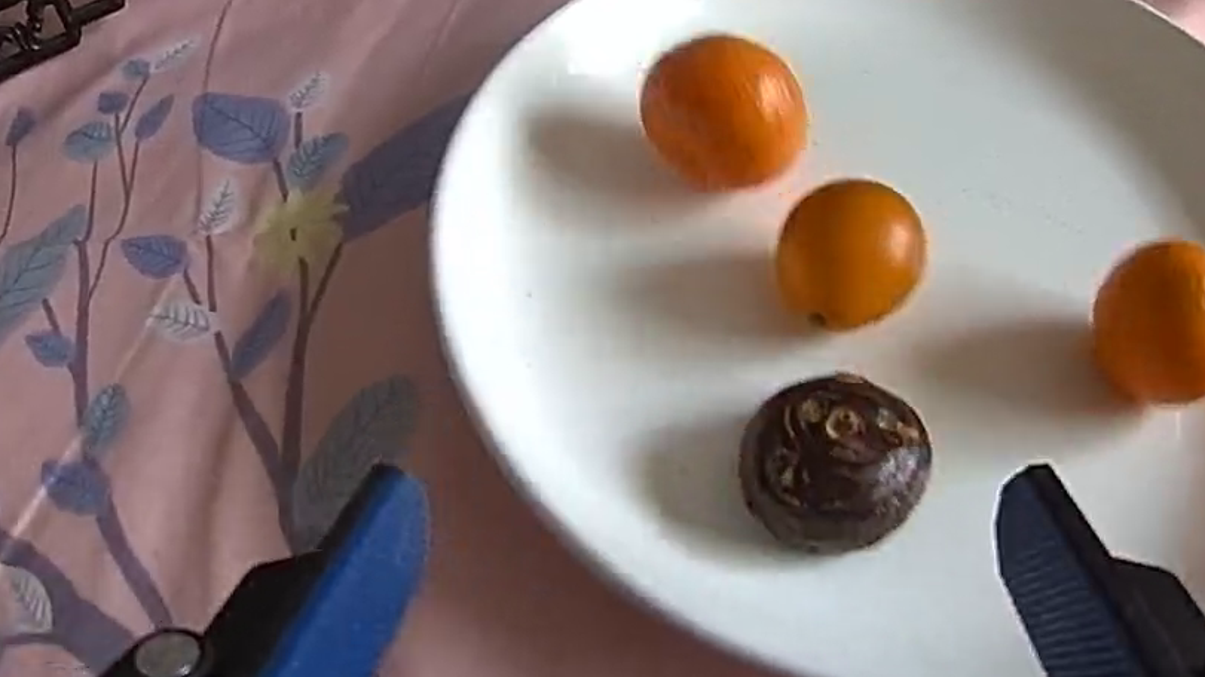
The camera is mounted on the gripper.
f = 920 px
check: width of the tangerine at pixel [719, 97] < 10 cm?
yes

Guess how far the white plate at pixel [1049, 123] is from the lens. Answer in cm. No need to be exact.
29 cm

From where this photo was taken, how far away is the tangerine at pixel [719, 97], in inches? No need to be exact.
9 in

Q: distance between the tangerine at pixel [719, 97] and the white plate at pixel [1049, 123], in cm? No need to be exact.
12 cm

